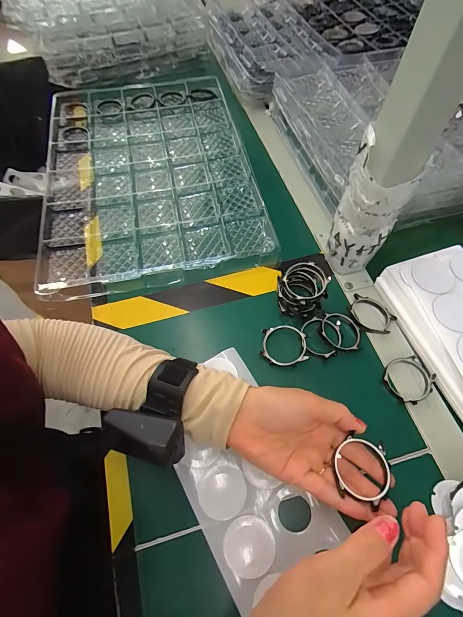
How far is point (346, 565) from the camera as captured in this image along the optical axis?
7.82 inches

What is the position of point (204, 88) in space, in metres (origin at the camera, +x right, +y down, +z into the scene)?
(-0.050, -0.411, 0.604)

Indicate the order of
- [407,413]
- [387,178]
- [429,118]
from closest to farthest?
[429,118]
[387,178]
[407,413]

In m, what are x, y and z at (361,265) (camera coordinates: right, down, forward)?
(0.159, -0.052, 0.395)

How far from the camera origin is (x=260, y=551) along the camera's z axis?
0.269m

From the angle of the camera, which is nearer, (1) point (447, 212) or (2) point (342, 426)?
(2) point (342, 426)

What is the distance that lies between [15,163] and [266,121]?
0.824 m

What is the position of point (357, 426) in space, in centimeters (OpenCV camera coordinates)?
(10.5, 9.8, 27.0)

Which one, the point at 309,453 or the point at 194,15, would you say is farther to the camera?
the point at 194,15

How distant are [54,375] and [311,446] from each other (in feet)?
0.772

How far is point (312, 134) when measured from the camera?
0.446 meters

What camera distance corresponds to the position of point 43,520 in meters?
0.251

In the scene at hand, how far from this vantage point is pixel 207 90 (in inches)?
23.63

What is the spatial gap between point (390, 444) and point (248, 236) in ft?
0.962

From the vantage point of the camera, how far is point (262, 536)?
0.274 m

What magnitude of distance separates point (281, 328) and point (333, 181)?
20.3 cm

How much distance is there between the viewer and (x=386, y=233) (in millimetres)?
335

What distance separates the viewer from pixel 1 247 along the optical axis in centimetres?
72.7

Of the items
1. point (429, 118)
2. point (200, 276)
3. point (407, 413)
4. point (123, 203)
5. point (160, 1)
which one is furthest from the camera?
point (160, 1)

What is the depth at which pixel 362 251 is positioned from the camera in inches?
14.51

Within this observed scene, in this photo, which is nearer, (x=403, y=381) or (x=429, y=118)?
(x=429, y=118)

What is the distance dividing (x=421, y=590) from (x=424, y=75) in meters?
0.330

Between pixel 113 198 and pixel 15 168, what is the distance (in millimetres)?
754
